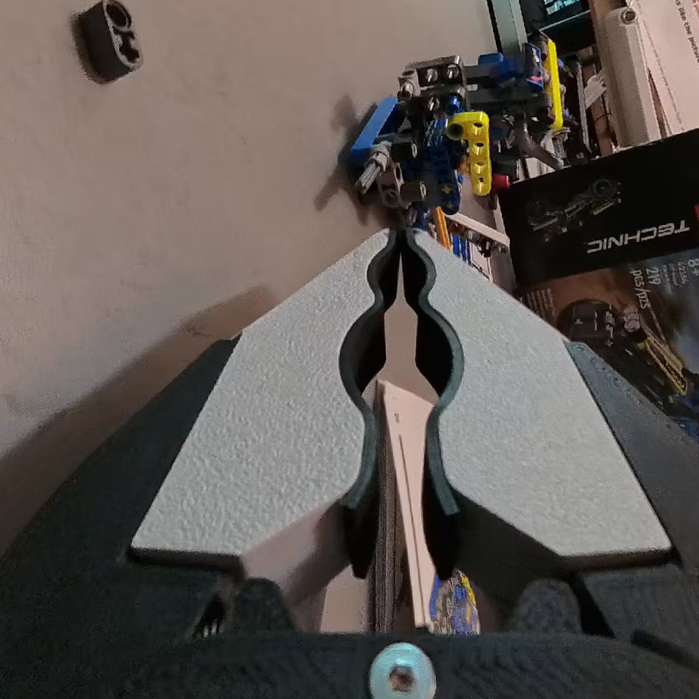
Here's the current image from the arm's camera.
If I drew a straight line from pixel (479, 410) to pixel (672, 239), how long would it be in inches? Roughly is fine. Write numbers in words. Twelve inches
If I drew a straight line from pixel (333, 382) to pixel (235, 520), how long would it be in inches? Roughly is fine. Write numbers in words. One inch
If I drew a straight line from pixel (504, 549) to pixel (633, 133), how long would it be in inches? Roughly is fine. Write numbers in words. Sixteen inches
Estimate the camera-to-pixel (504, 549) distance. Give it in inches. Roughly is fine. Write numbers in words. Three inches
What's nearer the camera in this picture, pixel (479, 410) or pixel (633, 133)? Pixel (479, 410)
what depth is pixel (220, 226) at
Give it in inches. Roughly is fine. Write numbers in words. Six inches
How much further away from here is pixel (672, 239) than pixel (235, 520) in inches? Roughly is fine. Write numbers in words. Ten inches
